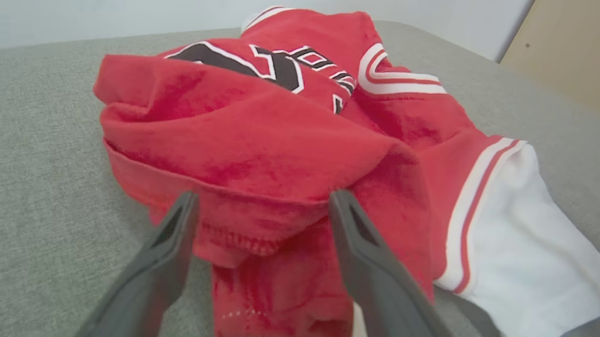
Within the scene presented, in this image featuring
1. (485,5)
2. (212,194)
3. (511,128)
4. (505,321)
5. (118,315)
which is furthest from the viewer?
(485,5)

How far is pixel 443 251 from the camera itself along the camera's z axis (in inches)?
7.03

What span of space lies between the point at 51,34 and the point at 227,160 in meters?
0.46

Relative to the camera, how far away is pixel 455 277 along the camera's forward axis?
17.0 cm

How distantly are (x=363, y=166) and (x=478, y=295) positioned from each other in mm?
102

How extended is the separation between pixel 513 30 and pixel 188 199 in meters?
1.43

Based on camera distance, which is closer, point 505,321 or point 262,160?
point 262,160

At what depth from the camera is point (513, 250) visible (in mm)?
198

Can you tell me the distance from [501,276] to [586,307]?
49 millimetres

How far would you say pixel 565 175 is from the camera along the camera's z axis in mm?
300

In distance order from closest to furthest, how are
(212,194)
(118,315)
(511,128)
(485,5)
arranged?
(118,315)
(212,194)
(511,128)
(485,5)

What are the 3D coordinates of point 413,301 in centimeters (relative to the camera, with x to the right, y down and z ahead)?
(2.3, 2.7, 7.0)

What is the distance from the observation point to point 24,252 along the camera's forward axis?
0.12 m

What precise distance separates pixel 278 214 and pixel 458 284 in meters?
0.11

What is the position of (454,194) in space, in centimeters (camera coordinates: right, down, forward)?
(9.1, 1.6, 21.0)

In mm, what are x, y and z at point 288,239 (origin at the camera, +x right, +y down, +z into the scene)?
(-5, 28, 132)

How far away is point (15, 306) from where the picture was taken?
10.9 cm

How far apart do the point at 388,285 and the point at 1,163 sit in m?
0.19

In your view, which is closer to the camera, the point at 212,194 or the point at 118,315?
the point at 118,315

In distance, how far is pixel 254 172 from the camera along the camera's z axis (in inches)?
4.80

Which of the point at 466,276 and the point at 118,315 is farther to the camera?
the point at 466,276

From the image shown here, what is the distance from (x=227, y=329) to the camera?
0.391 feet

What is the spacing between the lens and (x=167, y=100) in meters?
0.14
